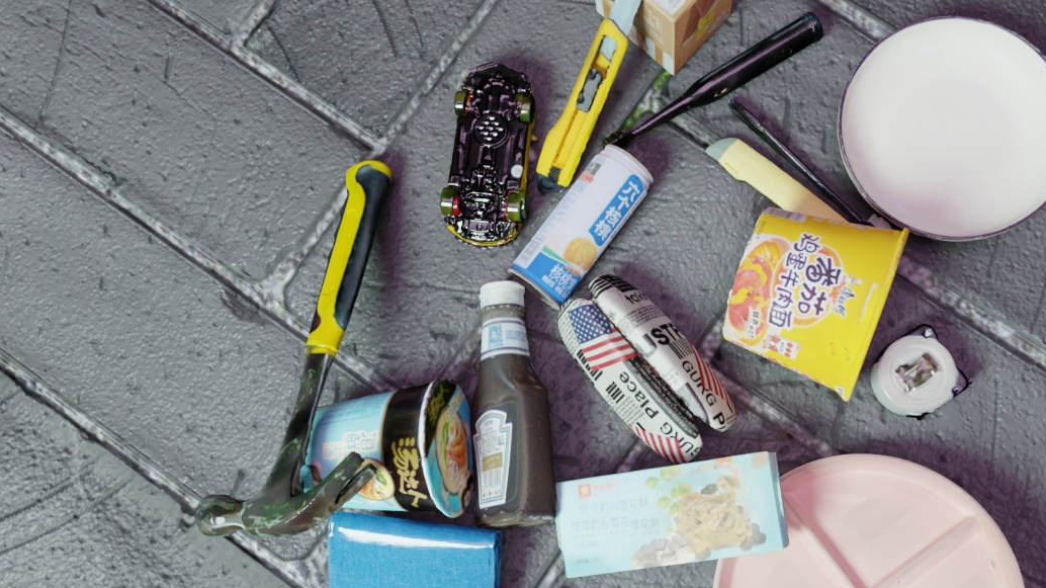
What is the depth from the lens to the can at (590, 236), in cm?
76.5
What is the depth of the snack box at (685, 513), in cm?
71.7
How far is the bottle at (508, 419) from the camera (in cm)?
73.8
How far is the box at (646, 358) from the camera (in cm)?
75.1
